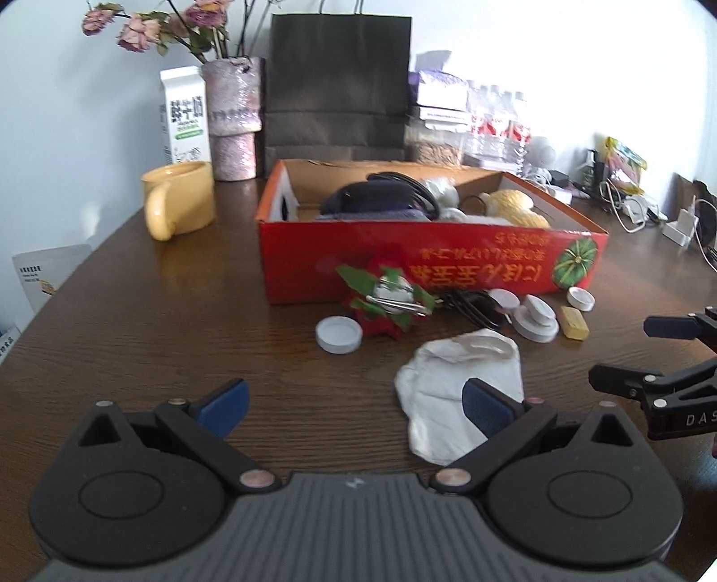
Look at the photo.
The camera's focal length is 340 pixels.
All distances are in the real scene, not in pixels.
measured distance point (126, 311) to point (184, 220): 0.164 m
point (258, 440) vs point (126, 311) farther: Point (126, 311)
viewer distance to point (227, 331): 0.234 m
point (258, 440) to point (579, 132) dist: 0.968 m
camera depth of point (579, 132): 0.661 m
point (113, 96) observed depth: 0.514 m
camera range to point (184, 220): 0.368 m
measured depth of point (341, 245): 0.234 m
